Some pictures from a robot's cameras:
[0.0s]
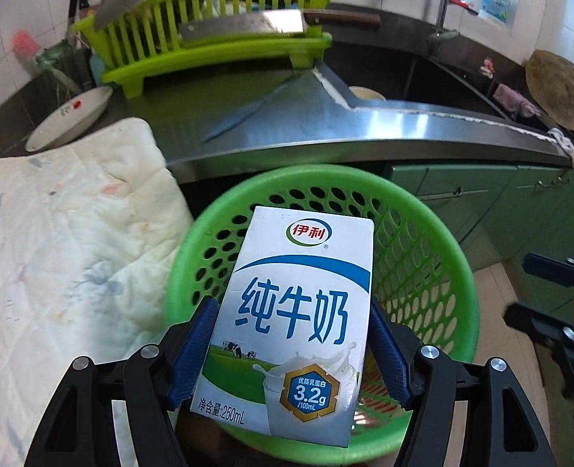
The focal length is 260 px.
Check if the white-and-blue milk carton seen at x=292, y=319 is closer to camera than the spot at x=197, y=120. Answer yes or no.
yes

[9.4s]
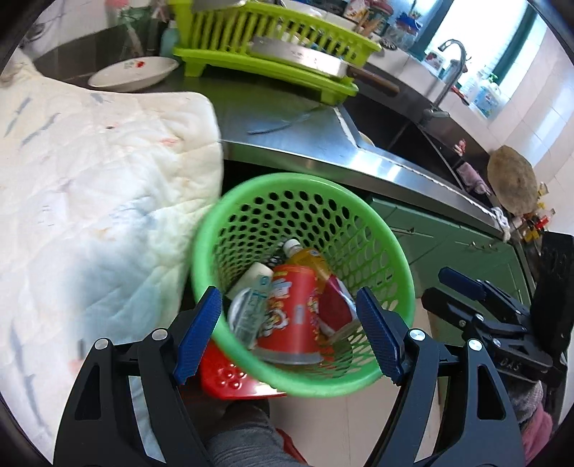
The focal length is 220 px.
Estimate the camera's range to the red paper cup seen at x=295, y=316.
The red paper cup seen at x=295, y=316 lies at roughly 23.7 centimetres from the camera.

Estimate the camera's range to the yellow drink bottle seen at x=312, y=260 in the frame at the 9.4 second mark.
The yellow drink bottle seen at x=312, y=260 in the frame at the 9.4 second mark lies at roughly 32.8 centimetres from the camera.

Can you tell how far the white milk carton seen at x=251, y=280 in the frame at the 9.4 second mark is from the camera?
The white milk carton seen at x=251, y=280 in the frame at the 9.4 second mark has a depth from the camera of 33.7 centimetres.

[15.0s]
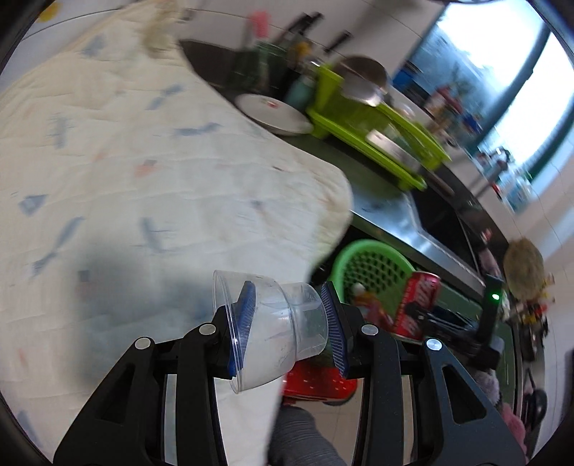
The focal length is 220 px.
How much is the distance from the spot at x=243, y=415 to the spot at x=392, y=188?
The real-world distance between the spot at x=243, y=415 and the spot at x=392, y=188 is approximately 60.7 centimetres.

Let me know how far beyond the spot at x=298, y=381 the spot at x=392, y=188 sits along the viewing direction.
In this image, the spot at x=392, y=188 is behind the spot at x=298, y=381 by roughly 12.8 centimetres.

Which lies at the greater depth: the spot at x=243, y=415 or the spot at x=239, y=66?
Of the spot at x=243, y=415 and the spot at x=239, y=66, the more distant from the viewpoint is the spot at x=239, y=66.

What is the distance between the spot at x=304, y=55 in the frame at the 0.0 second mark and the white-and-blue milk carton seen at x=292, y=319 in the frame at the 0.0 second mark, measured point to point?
Between the spot at x=304, y=55 in the frame at the 0.0 second mark and the white-and-blue milk carton seen at x=292, y=319 in the frame at the 0.0 second mark, the distance is 42.1 centimetres.

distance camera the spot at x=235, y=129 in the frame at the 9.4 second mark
From where the picture was taken, the spot at x=235, y=129 in the frame at the 9.4 second mark is about 26.8 centimetres away.

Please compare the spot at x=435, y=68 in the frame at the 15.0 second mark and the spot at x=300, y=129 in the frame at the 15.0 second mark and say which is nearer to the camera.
Of the spot at x=300, y=129 in the frame at the 15.0 second mark and the spot at x=435, y=68 in the frame at the 15.0 second mark, the one nearer the lens is the spot at x=300, y=129 in the frame at the 15.0 second mark.

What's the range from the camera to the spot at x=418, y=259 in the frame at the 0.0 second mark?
From the lens, the spot at x=418, y=259 in the frame at the 0.0 second mark is about 25.8 centimetres away.

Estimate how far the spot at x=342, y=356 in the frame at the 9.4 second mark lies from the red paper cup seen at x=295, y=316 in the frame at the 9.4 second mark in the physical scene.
The spot at x=342, y=356 in the frame at the 9.4 second mark lies at a distance from the red paper cup seen at x=295, y=316 in the frame at the 9.4 second mark of about 9.9 centimetres.

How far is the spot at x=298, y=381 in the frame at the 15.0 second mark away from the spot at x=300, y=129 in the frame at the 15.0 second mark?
The spot at x=298, y=381 in the frame at the 15.0 second mark and the spot at x=300, y=129 in the frame at the 15.0 second mark sit about 59.0 centimetres from each other.

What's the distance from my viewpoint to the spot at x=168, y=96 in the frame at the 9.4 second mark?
In camera coordinates, the spot at x=168, y=96 in the frame at the 9.4 second mark has a depth of 22.6 centimetres.

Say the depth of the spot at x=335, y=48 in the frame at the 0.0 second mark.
The distance between the camera and the spot at x=335, y=48 in the frame at the 0.0 second mark comes out to 54.7 centimetres.

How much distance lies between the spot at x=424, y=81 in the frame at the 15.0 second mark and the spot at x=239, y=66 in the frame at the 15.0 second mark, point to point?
The spot at x=424, y=81 in the frame at the 15.0 second mark and the spot at x=239, y=66 in the frame at the 15.0 second mark are 70.8 centimetres apart.

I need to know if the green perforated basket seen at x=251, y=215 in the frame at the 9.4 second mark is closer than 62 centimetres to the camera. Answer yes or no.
yes

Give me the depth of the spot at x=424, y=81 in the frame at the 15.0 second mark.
Seen from the camera, the spot at x=424, y=81 in the frame at the 15.0 second mark lies at a depth of 61.3 centimetres.

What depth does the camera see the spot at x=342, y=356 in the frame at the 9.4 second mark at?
The spot at x=342, y=356 in the frame at the 9.4 second mark lies at roughly 25.9 centimetres from the camera.

